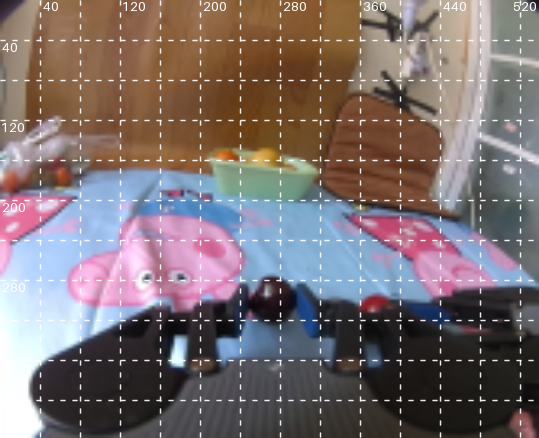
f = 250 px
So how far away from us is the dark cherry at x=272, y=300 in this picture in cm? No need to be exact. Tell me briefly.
It's 14 centimeters away.
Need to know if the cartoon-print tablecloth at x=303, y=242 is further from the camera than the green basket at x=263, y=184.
no
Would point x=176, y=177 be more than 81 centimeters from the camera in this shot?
no
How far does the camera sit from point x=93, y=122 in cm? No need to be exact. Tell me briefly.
That's 39 centimeters.
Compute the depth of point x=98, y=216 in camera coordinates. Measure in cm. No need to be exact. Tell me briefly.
I'd estimate 24 centimeters.
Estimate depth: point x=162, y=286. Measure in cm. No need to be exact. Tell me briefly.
17 centimeters from the camera.
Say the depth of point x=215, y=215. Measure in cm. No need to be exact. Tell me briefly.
Somewhere near 30 centimeters.
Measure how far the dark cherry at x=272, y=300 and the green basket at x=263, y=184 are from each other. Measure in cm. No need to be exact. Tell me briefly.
Close to 25 centimeters.
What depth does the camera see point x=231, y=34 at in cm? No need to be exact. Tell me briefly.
It's 36 centimeters away.
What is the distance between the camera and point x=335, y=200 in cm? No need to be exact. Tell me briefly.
Its depth is about 44 centimeters.
